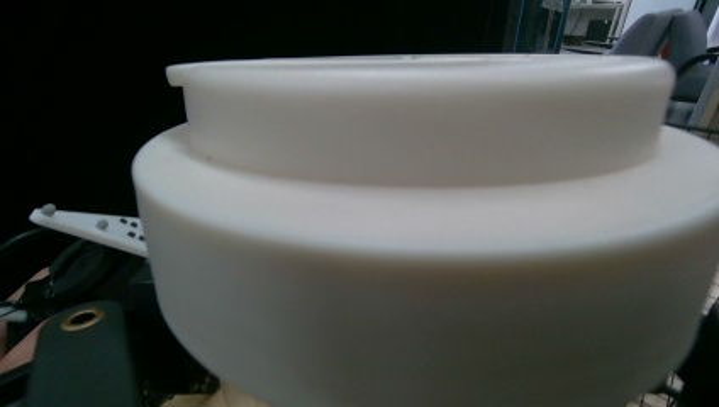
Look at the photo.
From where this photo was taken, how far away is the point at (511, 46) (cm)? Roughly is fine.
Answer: Its depth is about 135 centimeters.
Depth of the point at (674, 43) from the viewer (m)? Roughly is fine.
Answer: That's 2.84 meters.
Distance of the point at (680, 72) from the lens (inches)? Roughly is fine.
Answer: Estimated at 111 inches.
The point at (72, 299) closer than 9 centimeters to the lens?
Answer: No
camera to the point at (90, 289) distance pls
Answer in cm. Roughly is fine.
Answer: Looks like 21 centimeters.
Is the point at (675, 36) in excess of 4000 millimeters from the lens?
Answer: No
